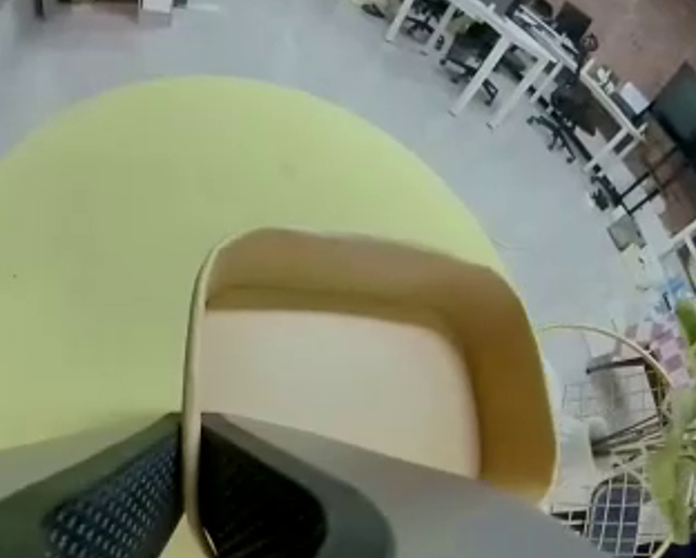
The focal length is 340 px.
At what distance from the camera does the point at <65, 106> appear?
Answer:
39.1 inches
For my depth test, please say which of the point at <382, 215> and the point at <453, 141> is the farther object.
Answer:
the point at <453, 141>
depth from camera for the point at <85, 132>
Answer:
9.4 inches
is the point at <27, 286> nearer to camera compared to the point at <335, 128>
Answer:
yep
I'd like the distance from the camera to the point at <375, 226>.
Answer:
14.9 inches
